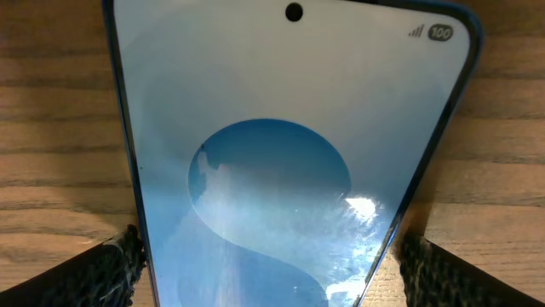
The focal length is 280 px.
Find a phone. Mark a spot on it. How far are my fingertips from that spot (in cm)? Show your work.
Where the fingertips would meet: at (271, 251), depth ≈ 9.5 cm
Phone: at (288, 97), depth ≈ 6.1 cm
Ahead = object depth - fingertip depth = 6.1 - 9.5 = -3.4 cm
Right of the fingertips ≈ 0.4 cm
Down from the fingertips ≈ -4.6 cm
Total distance = √(ahead² + right² + down²) = √((-3.4)² + 0.4² + (-4.6)²) = 5.7 cm
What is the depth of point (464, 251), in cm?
9.5
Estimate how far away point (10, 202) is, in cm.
9.2
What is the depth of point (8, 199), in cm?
9.2
